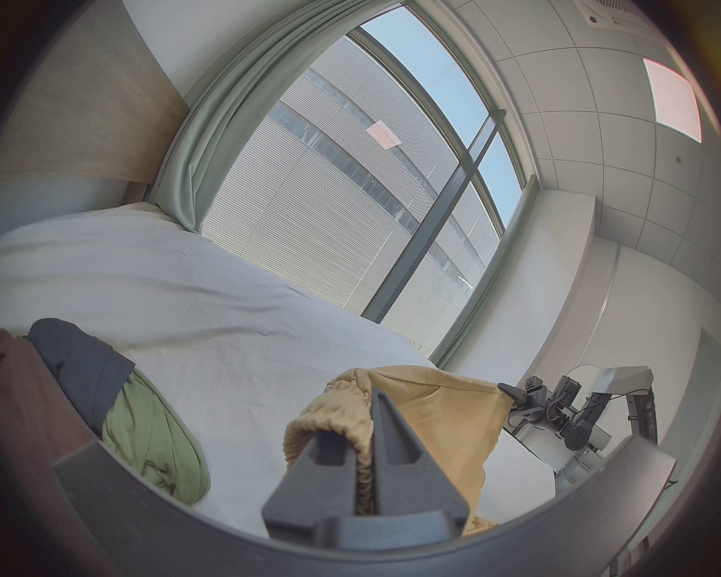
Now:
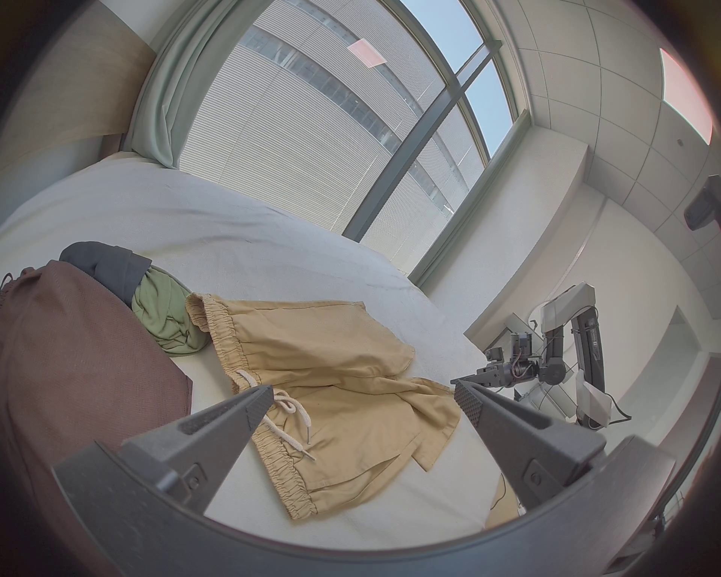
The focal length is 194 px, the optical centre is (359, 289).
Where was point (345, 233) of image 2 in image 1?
[365, 313]
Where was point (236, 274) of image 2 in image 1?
[242, 384]
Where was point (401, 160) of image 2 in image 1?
[421, 240]
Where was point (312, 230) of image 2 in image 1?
[332, 314]
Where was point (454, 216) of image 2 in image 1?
[474, 292]
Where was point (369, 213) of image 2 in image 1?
[390, 294]
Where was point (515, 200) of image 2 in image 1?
[533, 268]
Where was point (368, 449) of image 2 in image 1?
out of view
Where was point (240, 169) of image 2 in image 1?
[262, 243]
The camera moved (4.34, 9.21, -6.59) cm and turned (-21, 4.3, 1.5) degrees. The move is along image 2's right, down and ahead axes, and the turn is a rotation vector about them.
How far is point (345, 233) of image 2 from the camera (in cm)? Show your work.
In image 1: (365, 313)
Lens distortion: small
Without the rotation = (365, 313) rotated by (21, -4.3, -1.5) degrees = (350, 241)
Parallax in y = 241 − 233 = 8 px, too small to triangulate
Depth ≈ 155.6 cm
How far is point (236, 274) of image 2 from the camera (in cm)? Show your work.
In image 1: (242, 384)
Lens distortion: too large to triangulate
Depth ≈ 37.0 cm
